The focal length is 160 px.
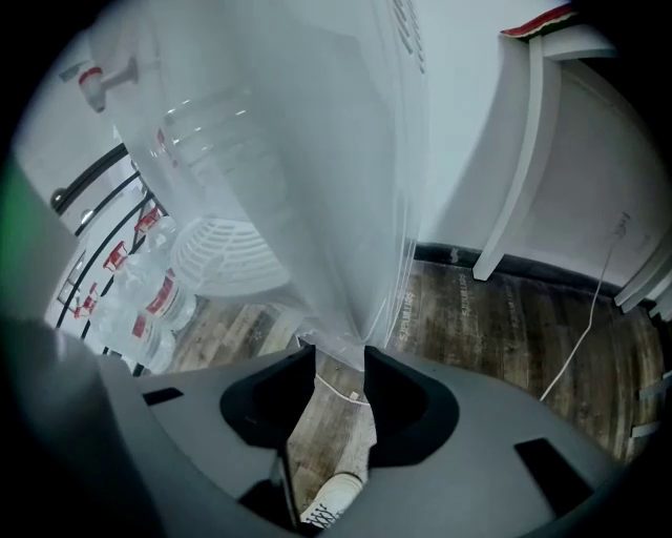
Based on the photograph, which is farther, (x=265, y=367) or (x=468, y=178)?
(x=468, y=178)

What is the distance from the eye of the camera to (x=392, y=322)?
1.538ft

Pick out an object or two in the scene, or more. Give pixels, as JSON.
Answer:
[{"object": "white cabinet door", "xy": [383, 263]}]

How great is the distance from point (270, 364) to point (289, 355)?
1.5 cm

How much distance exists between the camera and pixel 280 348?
1.632 feet

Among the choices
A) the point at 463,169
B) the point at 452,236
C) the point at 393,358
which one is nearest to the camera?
the point at 393,358

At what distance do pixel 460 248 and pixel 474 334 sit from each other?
0.293m

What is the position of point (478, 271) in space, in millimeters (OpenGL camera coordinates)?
(509, 3, -459)

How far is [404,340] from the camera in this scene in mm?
424

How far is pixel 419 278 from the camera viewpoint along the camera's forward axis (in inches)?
21.10

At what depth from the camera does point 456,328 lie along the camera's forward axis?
1.317 ft

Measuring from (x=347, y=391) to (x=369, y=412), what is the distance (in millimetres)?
83

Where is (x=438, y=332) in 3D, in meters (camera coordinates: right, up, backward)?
(0.304, -0.181, -0.411)

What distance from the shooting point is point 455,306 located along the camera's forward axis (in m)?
0.444

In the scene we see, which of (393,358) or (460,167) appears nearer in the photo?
(393,358)

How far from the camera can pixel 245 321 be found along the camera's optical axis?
60.0cm

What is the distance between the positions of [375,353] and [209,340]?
810mm

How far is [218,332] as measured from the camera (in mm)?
589
